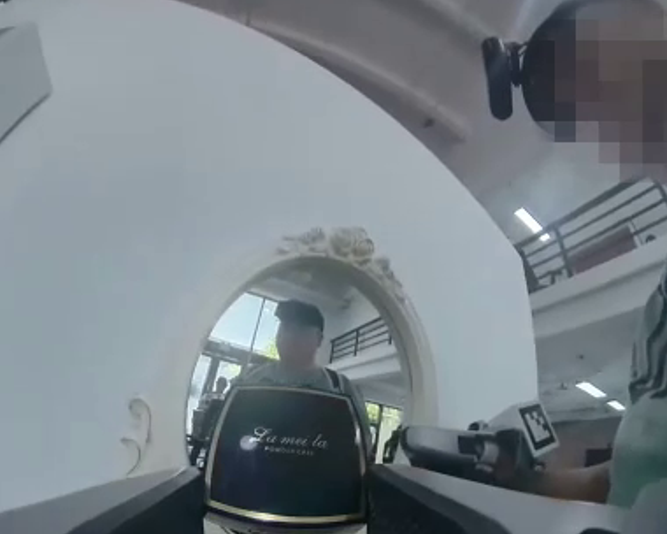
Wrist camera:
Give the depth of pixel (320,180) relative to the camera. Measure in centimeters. 68.3
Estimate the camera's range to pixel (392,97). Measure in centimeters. 424.8
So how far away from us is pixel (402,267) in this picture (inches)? 26.3
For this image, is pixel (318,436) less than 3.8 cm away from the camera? no
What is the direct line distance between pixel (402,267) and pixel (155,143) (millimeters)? 662
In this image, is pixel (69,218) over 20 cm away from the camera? yes
